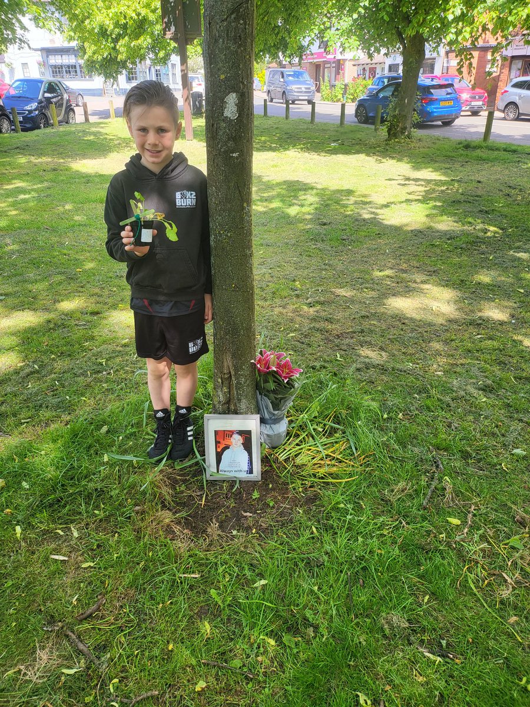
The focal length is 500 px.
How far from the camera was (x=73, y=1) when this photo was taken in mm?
14867

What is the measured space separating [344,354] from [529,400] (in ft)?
4.23

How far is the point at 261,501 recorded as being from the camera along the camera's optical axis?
2.54m

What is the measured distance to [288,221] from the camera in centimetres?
729

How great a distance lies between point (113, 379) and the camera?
3.54 metres

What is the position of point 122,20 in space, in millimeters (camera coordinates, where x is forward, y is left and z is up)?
(19312, 5508, 12874)

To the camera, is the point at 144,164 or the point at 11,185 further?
the point at 11,185

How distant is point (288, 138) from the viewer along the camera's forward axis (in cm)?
1538

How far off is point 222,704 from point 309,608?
48 centimetres

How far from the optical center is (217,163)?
7.37 feet

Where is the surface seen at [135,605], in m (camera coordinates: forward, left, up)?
(2.03, 0.52, -1.02)

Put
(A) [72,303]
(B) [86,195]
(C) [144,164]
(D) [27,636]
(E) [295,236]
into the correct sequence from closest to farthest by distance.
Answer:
1. (D) [27,636]
2. (C) [144,164]
3. (A) [72,303]
4. (E) [295,236]
5. (B) [86,195]

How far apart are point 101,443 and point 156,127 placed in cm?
172

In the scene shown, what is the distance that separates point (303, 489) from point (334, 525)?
30 cm

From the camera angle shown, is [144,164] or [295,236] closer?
[144,164]

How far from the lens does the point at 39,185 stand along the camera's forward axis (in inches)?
364

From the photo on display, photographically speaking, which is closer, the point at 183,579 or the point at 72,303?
the point at 183,579

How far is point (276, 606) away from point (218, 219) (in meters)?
1.69

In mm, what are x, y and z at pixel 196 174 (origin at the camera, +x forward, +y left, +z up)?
(2383, 325, 857)

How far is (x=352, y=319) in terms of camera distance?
4.41 metres

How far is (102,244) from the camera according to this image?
6242mm

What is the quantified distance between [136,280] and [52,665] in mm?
1600

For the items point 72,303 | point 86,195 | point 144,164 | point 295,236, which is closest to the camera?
point 144,164
